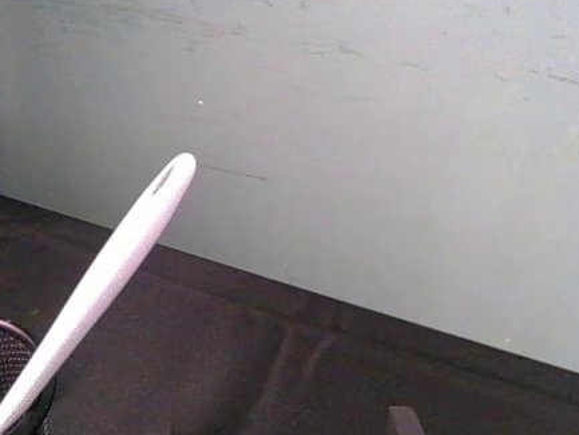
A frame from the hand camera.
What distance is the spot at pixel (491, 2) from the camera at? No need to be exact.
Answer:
The camera sees the spot at pixel (491, 2) at a depth of 55 cm.
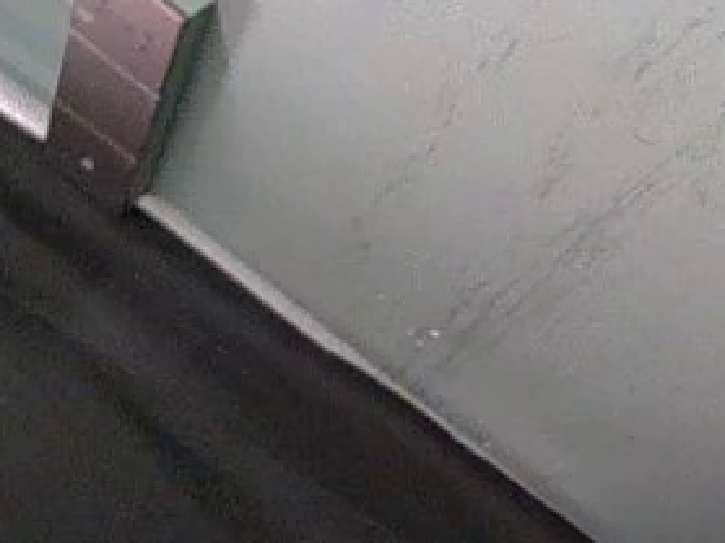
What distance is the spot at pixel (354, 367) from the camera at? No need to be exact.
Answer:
The camera sees the spot at pixel (354, 367) at a depth of 103 cm.
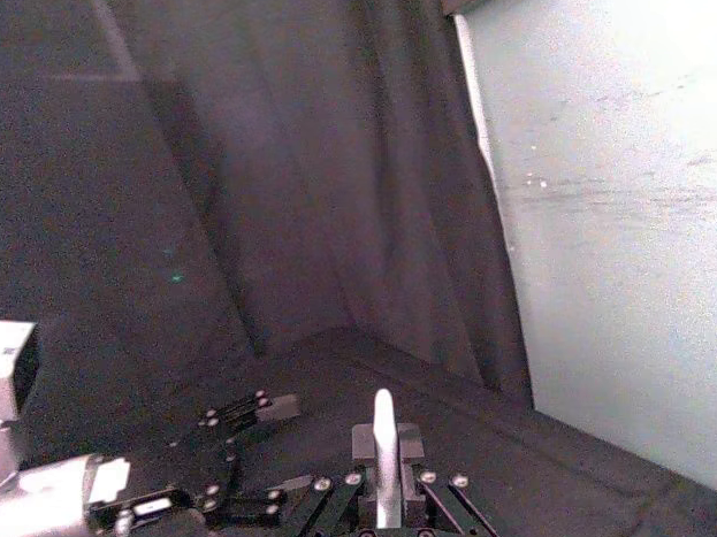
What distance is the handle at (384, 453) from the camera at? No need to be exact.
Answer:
The camera sees the handle at (384, 453) at a depth of 14 cm.
